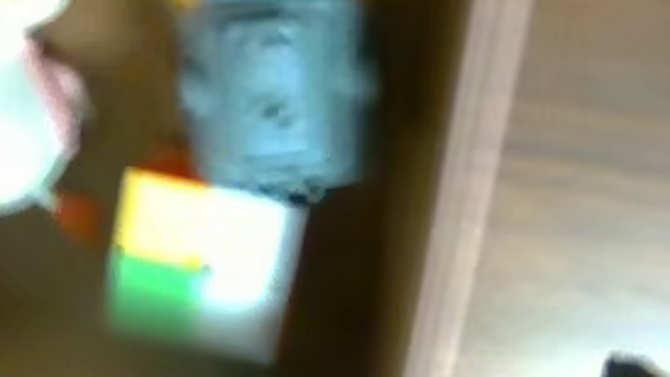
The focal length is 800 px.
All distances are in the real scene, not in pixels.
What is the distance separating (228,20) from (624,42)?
150mm

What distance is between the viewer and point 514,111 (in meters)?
0.284

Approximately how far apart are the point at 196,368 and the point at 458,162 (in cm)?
12.8

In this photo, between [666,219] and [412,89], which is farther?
[666,219]

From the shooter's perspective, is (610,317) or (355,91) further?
(610,317)

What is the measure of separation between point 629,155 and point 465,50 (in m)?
0.136

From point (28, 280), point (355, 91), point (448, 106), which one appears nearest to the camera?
point (448, 106)

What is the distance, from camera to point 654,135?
0.288 meters

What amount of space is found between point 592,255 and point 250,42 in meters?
0.161

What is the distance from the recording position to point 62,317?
0.285 meters

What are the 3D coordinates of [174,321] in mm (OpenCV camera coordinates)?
(-49, 40, 241)

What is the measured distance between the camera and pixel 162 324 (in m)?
0.241

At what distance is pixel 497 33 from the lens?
17.6cm

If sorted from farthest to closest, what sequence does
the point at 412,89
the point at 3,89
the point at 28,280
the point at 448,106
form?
1. the point at 28,280
2. the point at 412,89
3. the point at 3,89
4. the point at 448,106

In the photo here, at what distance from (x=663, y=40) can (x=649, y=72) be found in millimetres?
12

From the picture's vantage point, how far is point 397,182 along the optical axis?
0.886 feet

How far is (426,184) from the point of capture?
0.205 m

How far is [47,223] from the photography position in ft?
0.930

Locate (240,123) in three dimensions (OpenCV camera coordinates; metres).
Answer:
(-0.025, -0.017, 0.208)

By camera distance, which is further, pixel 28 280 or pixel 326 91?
pixel 28 280

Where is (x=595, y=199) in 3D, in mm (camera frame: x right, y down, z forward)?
(92, 3, 292)

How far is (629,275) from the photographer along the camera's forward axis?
29.9cm

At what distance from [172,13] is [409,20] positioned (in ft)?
0.271
